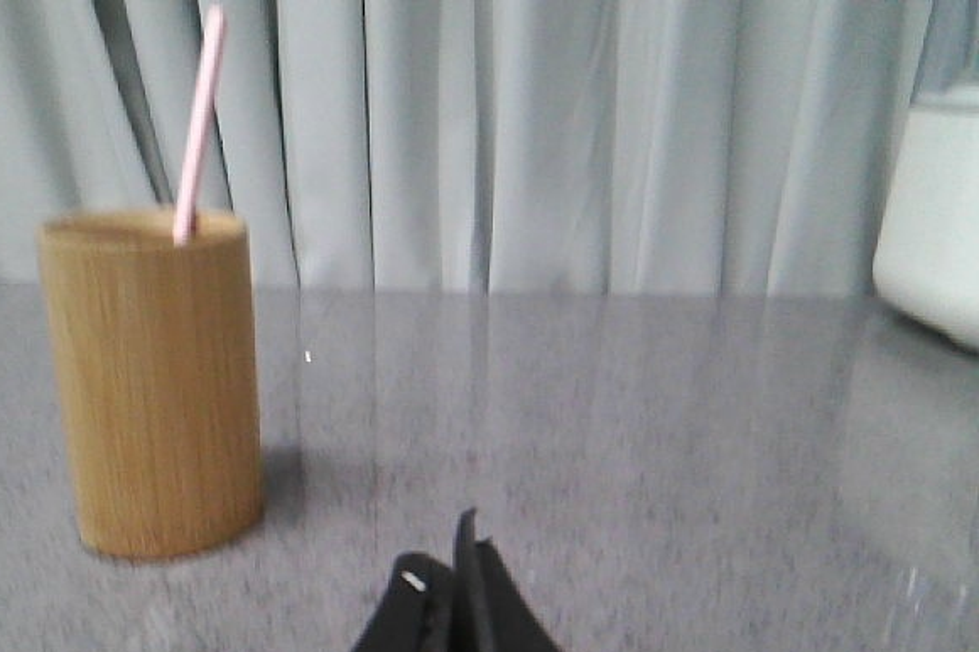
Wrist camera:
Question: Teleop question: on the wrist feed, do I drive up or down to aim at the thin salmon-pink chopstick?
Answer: up

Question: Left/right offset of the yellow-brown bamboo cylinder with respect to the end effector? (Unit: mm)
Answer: 110 left

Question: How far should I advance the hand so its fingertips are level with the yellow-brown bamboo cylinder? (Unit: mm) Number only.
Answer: 204

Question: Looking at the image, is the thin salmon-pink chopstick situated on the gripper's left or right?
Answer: left

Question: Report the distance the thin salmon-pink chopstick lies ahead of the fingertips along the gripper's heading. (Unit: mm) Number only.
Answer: 289

